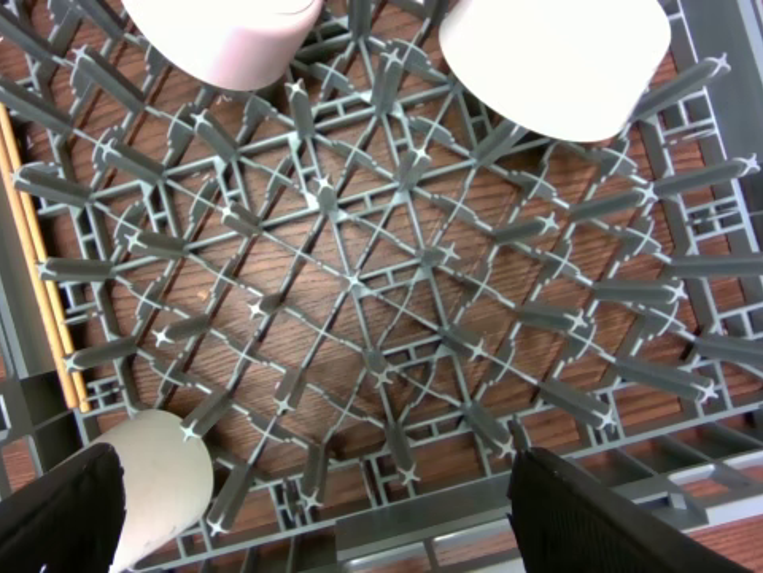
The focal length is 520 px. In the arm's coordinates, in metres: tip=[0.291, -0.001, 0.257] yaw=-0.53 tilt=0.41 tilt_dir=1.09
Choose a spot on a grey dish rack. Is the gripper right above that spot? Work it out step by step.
Grey dish rack: pixel (722, 110)
Going straight down, the gripper lands at: (326, 329)
Offset right in the image ≈ 0.251 m
Offset up in the image ≈ 0.142 m
Image right, in the arm's axes = (cos(yaw), sin(yaw)) = (cos(-0.53), sin(-0.53)) = (0.863, -0.506)
Image up, in the arm's axes = (-sin(yaw), cos(yaw)) = (0.506, 0.863)
Move = offset right · image right + offset up · image up = 0.251 · (0.863, -0.506) + 0.142 · (0.506, 0.863) = (0.288, -0.004) m
Goal = tip + move = (0.291, -0.001) + (0.288, -0.004) = (0.579, -0.005) m
Distance to move = √(0.288² + (-0.004)²) = 0.288 m
Lined up (within 0.02 m)? 0.288 ≥ 0.02, so no
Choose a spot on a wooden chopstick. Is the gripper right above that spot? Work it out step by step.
Wooden chopstick: pixel (54, 325)
Going straight down, the gripper lands at: (326, 329)
Offset right in the image ≈ -0.180 m
Offset up in the image ≈ 0.004 m
Image right, in the arm's axes = (cos(yaw), sin(yaw)) = (cos(-0.53), sin(-0.53)) = (0.863, -0.506)
Image up, in the arm's axes = (-sin(yaw), cos(yaw)) = (0.506, 0.863)
Move = offset right · image right + offset up · image up = -0.180 · (0.863, -0.506) + 0.004 · (0.506, 0.863) = (-0.153, 0.095) m
Goal = tip + move = (0.291, -0.001) + (-0.153, 0.095) = (0.138, 0.094) m
Distance to move = √((-0.153)² + 0.095²) = 0.180 m
Lined up (within 0.02 m)? 0.180 ≥ 0.02, so no
